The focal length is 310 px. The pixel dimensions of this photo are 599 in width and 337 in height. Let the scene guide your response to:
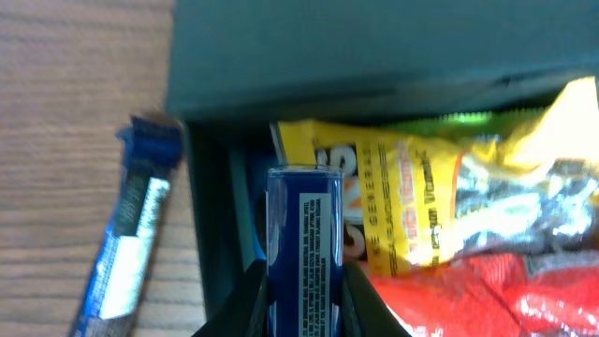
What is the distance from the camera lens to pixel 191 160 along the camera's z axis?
103 millimetres

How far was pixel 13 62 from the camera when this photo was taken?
178mm

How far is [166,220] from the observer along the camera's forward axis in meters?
0.180

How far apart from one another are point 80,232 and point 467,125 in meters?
0.225

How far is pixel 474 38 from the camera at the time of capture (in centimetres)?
11.1

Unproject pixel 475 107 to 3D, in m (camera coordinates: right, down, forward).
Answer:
(0.084, -0.030, 0.147)

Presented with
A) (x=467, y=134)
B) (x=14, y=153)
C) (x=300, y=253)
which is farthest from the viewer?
(x=14, y=153)

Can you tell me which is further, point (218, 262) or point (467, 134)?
point (467, 134)

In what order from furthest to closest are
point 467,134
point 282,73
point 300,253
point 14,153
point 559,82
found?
point 14,153 → point 467,134 → point 559,82 → point 282,73 → point 300,253

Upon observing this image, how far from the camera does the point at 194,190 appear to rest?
0.102 metres

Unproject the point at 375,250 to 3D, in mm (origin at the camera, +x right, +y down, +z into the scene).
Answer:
(30, 33, 122)

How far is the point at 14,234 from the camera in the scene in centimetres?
17.6

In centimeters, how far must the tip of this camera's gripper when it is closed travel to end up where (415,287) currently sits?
4.9

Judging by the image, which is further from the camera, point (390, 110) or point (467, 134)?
point (467, 134)

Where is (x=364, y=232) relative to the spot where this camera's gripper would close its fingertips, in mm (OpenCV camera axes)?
(26, -8, 29)

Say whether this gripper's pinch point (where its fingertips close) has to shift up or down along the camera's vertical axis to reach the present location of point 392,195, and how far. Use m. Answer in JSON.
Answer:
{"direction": "up", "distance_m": 0.023}

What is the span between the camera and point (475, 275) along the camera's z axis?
12.5 cm

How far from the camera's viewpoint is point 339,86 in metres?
0.106

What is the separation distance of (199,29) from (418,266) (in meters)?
0.125

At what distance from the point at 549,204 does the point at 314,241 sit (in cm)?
12.0

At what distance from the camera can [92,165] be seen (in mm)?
179

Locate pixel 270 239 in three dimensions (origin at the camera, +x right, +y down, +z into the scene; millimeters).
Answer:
(-9, 19, 81)

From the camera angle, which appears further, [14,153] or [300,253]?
[14,153]

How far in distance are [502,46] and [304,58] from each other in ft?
0.237

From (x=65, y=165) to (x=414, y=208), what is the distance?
194 millimetres

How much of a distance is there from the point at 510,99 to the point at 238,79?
0.125 meters

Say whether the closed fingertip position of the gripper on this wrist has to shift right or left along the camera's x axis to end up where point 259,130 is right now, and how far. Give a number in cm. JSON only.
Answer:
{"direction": "left", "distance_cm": 1.8}
